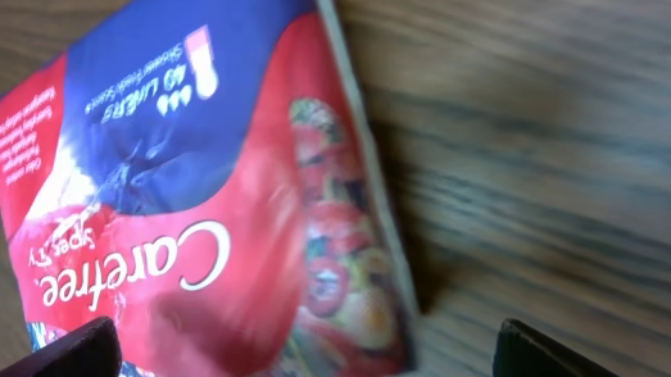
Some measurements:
Looking through the camera, the spot at <440, 176> is about 5.2 in away.
Measured from the camera, the spot at <302, 26> is 3.7 in away.
The real-world distance between the spot at <302, 26> and the spot at <131, 268> is approximately 2.9 in.
Measured from the camera, the farther of the spot at <480, 334> and the spot at <380, 331> is the spot at <480, 334>.
